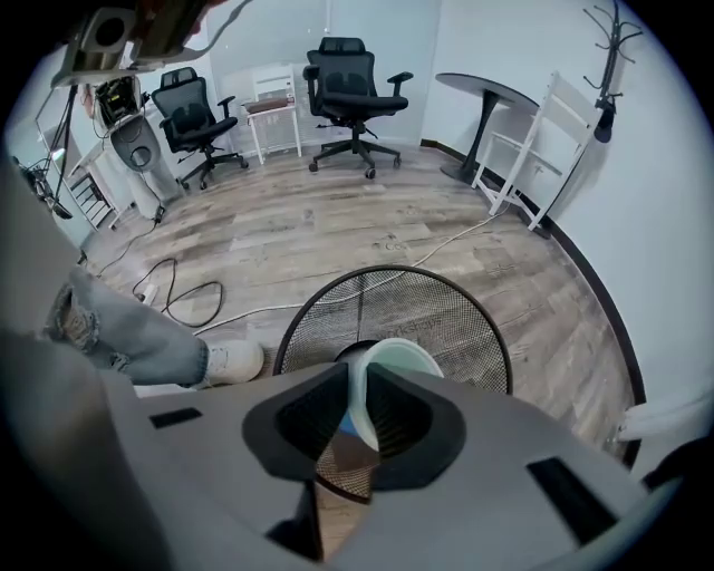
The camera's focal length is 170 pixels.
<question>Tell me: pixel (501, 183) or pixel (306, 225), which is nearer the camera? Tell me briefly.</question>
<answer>Looks like pixel (306, 225).</answer>
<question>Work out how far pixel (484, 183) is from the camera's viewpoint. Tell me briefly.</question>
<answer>It's roughly 45.1 inches from the lens.</answer>
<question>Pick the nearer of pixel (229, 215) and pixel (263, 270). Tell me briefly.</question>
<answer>Closer: pixel (263, 270)</answer>
